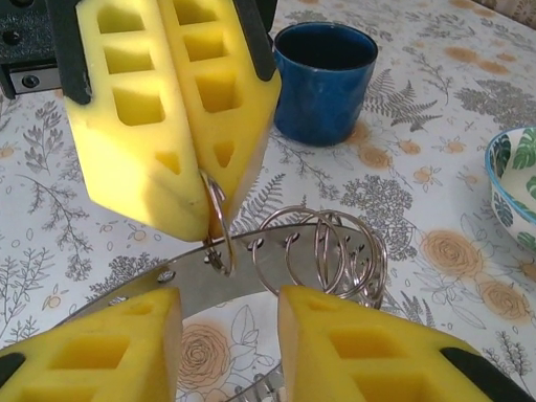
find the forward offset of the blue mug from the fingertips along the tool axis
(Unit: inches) Approximately 12.9 in.
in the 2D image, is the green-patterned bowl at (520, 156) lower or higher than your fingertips Higher.
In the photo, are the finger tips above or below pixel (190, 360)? Above.
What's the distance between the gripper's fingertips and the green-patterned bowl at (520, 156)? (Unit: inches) Approximately 12.9 in.
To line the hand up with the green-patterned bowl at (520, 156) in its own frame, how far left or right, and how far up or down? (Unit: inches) 9.3 in to the right, 2.7 in down.
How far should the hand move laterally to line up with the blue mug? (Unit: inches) 3.9 in to the right.
